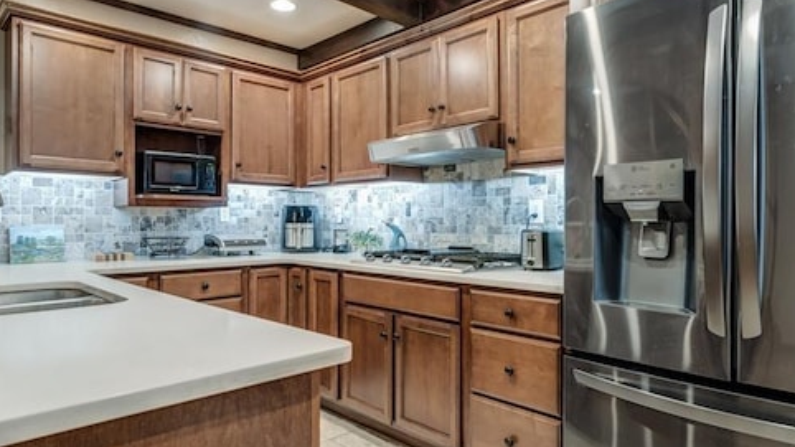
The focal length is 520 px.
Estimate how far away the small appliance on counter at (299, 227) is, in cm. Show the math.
Endpoints: (298, 204), (298, 251)
True size ≈ 34.8 cm
Size in pixels = 251 − 204 = 47 px
Depth = focal length × true size ÷ size in pixels = 520 × 34.8 ÷ 47 = 385.0 cm
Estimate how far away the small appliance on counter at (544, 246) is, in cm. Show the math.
Endpoints: (520, 249), (563, 249)
True size ≈ 20.3 cm
Size in pixels = 563 − 520 = 43 px
Depth = focal length × true size ÷ size in pixels = 520 × 20.3 ÷ 43 = 245.5 cm
